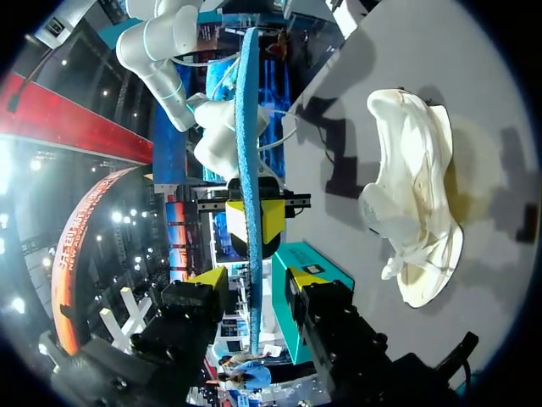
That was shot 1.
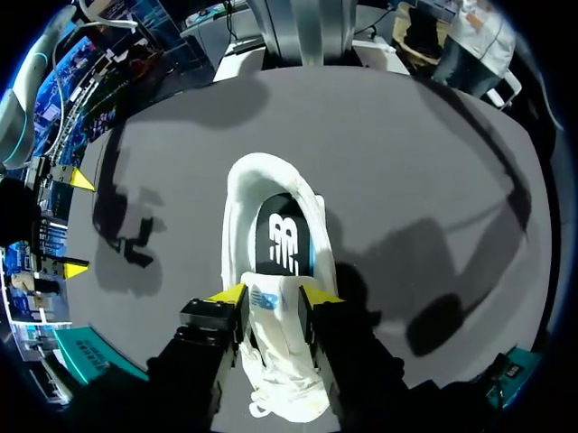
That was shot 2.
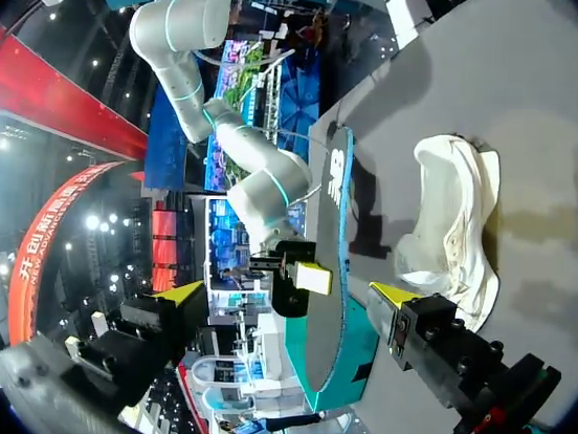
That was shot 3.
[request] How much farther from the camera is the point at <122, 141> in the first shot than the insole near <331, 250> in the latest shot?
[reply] 10 ft
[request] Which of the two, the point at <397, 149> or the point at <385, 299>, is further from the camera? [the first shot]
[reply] the point at <385, 299>
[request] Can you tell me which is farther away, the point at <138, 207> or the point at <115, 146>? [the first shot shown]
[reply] the point at <138, 207>
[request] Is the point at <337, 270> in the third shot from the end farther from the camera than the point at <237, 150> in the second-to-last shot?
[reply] yep
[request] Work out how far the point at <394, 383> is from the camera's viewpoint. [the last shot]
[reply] approx. 1 ft
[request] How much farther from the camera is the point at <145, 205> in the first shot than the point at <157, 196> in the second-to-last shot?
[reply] 15 ft
